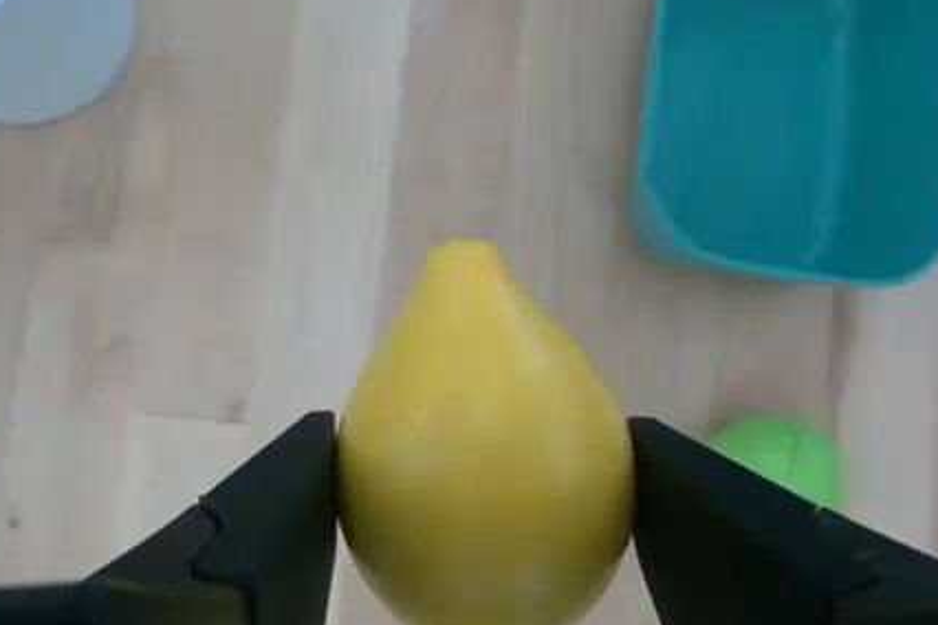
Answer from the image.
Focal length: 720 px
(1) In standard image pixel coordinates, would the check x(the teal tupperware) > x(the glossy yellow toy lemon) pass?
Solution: yes
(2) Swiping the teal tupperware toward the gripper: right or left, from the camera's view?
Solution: left
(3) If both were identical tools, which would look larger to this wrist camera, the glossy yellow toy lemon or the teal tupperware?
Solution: the glossy yellow toy lemon
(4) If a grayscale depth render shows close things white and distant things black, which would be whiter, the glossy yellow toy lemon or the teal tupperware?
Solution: the glossy yellow toy lemon
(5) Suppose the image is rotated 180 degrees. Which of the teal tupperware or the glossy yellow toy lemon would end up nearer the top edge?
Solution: the glossy yellow toy lemon
